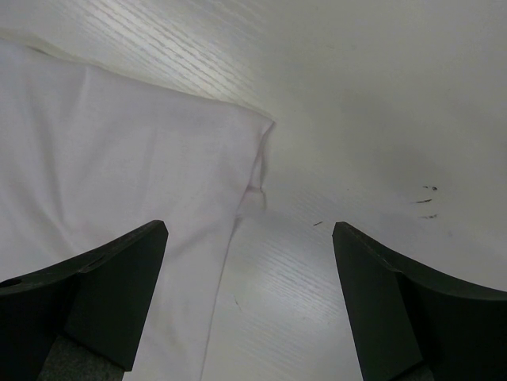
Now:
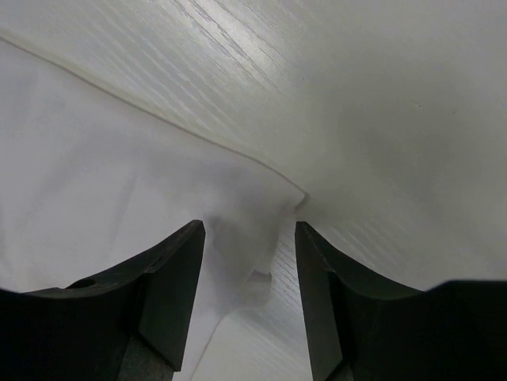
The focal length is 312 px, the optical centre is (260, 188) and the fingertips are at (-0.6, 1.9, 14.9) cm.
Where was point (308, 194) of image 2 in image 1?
[275, 122]
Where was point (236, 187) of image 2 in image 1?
[225, 126]
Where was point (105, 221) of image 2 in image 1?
[137, 171]
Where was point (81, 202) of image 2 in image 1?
[119, 160]
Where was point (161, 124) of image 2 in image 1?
[170, 92]
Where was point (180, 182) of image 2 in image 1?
[187, 130]
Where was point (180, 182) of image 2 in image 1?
[187, 131]
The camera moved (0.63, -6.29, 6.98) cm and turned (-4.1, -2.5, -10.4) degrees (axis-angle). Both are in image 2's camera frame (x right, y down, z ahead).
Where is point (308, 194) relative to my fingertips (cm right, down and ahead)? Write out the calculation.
In image 1: (275, 122)
Lens distortion: small
Without the rotation = (275, 122) rotated by (4.1, 2.5, 10.4) degrees = (303, 103)
Disparity in y = 103 − 194 = -91 px
Pixels from centre = 103 − 188 = -85 px
Depth = (focal length × move down − pixels from centre × move ahead) / disparity = (312 × (-6.29) − (-85) × 6.98) / (-91) = (-1962.48 − (-593.3)) / (-91) = -1369.18 / (-91) = 15.0 cm
Right of the camera = (x − centre x) × depth / focal length = (308 − 260) × 15.0 / 312 = 2.3 cm
Down from the camera = (y − centre y) × depth / focal length = (194 − 188) × 15.0 / 312 = 0.3 cm
From the fingertips = (right, down, depth) − fingertips = (2.3, 0.3, 15.0) − (-0.6, 1.9, 14.9) = (2.9, -1.6, 0.1) cm
Between the fingers? maybe
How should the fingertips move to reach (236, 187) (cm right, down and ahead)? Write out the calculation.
In image 1: (225, 126)
Lens distortion: small
Without the rotation = (225, 126) rotated by (4.1, 2.5, 10.4) degrees = (252, 99)
Disparity in y = 99 − 187 = -88 px
Pixels from centre = 99 − 188 = -89 px
Depth = (focal length × move down − pixels from centre × move ahead) / disparity = (312 × (-6.29) − (-89) × 6.98) / (-88) = (-1962.48 − (-621.22)) / (-88) = -1341.26 / (-88) = 15.2 cm
Right of the camera = (x − centre x) × depth / focal length = (236 − 260) × 15.2 / 312 = -1.2 cm
Down from the camera = (y − centre y) × depth / focal length = (187 − 188) × 15.2 / 312 = 0.0 cm
From the fingertips = (right, down, depth) − fingertips = (-1.2, 0.0, 15.2) − (-0.6, 1.9, 14.9) = (-0.6, -1.9, 0.3) cm
Between the fingers? no
